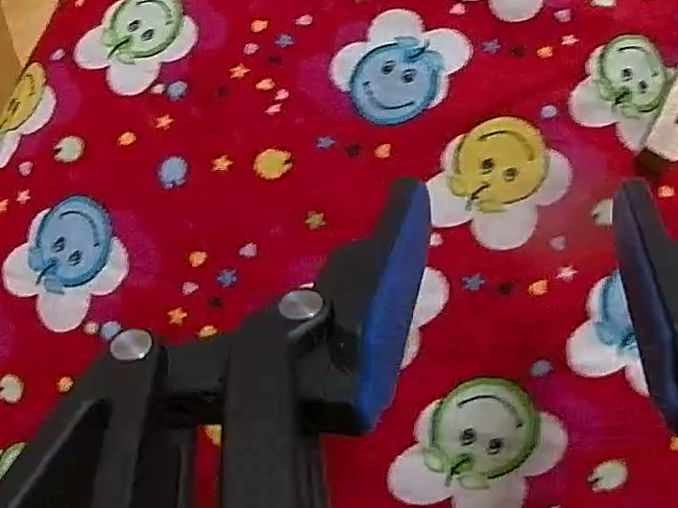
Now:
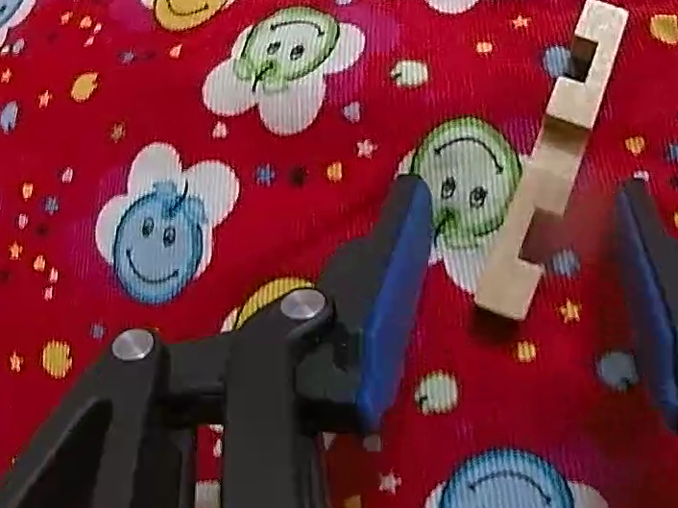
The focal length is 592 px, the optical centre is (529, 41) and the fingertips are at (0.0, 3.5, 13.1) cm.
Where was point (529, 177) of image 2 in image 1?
out of view
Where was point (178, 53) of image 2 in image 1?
out of view
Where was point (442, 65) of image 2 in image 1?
out of view
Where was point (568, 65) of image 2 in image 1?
out of view
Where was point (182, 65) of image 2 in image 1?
out of view
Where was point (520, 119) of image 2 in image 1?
[670, 46]
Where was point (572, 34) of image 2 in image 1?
out of view
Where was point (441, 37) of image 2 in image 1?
out of view
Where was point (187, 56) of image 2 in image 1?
out of view
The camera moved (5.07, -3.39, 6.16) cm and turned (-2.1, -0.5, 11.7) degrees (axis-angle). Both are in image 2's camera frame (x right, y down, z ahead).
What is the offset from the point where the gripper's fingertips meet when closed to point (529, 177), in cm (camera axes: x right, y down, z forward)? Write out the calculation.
Match in image 1: out of view, so can't triangulate
Depth ≈ 11.9 cm
Right of the camera = (x - centre x) * depth / focal length = (529 - 529) * 11.9 / 592 = 0.0 cm
Down from the camera = (y - centre y) * depth / focal length = (177 - 41) * 11.9 / 592 = 2.7 cm
Offset = (right, down, depth) - fingertips = (0.0, 2.7, 11.9) - (0.0, 3.5, 13.1) = (0.0, -0.8, -1.2) cm
Between the fingers? yes
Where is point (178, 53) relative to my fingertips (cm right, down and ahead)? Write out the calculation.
Match in image 1: out of view, so can't triangulate
Depth ≈ 13.9 cm
Right of the camera ≈ -9.4 cm
Down from the camera ≈ 0.3 cm
Offset = (right, down, depth) - fingertips = (-9.4, 0.3, 13.9) - (0.0, 3.5, 13.1) = (-9.4, -3.2, 0.8) cm
Between the fingers? no
